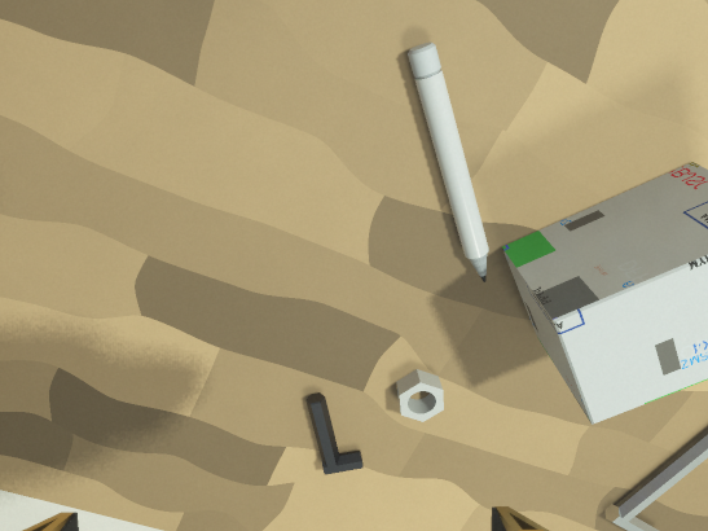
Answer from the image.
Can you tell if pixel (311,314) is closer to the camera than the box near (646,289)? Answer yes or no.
No.

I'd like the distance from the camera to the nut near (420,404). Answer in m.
0.276 m, roughly.

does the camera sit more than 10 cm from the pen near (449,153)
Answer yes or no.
Yes.

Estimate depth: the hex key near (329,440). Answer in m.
That's 0.277 m.

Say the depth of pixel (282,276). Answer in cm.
24.6 cm, roughly.

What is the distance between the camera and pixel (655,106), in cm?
Close to 22.7 cm.

